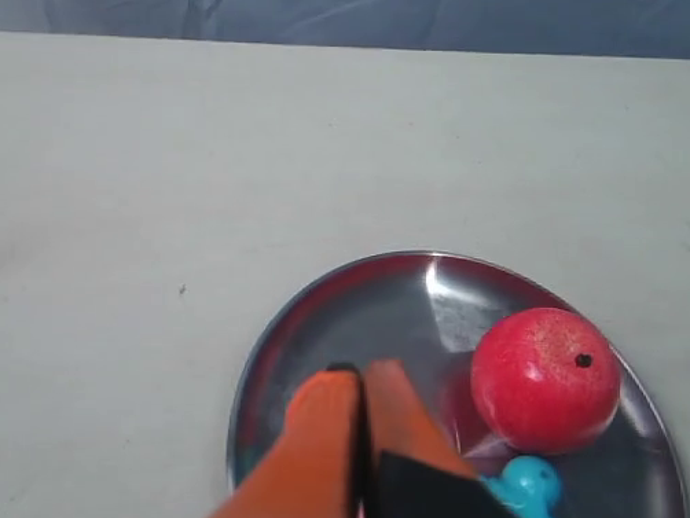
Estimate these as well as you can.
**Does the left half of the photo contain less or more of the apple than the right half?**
Less.

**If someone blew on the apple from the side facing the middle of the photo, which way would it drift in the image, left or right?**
Right.

